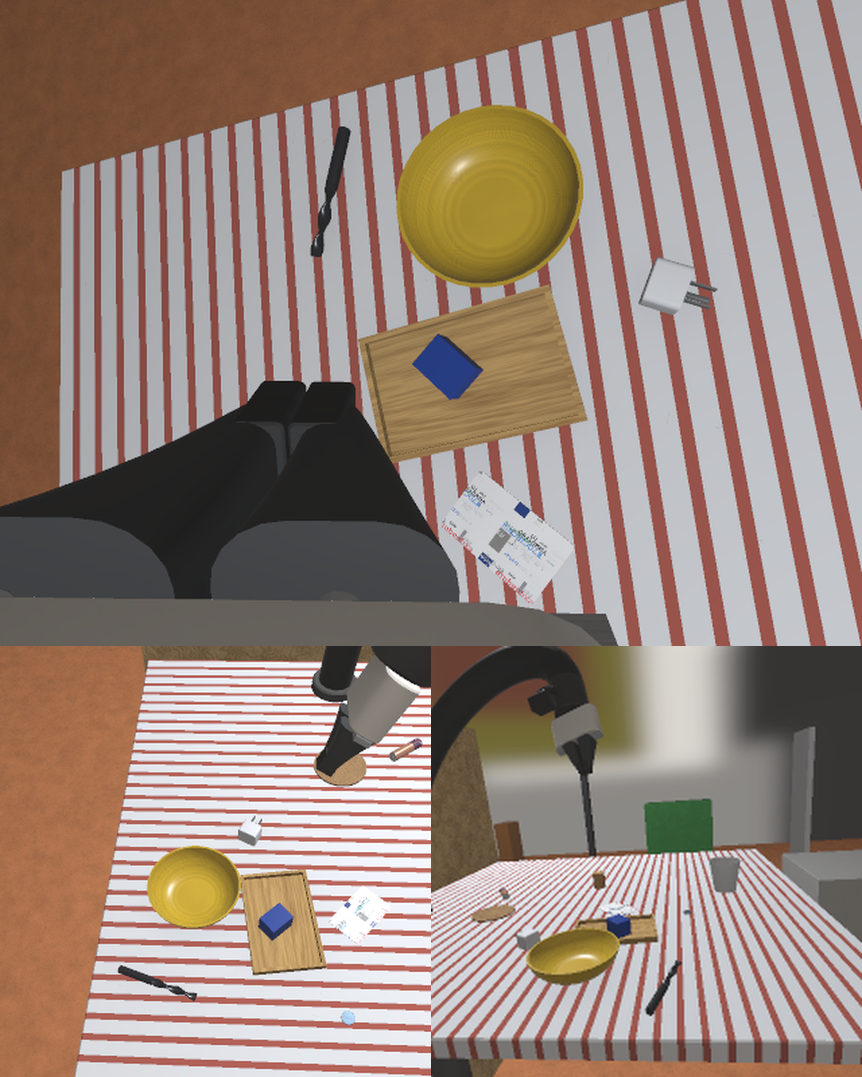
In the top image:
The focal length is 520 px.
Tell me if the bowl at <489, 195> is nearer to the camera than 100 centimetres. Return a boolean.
true
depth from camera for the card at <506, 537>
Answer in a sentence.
Relative to the camera, the card at <506, 537> sits at a depth of 39.0 centimetres.
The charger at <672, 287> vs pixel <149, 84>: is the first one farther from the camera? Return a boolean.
false
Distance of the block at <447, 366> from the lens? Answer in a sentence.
In this image, the depth of the block at <447, 366> is roughly 38.5 centimetres.
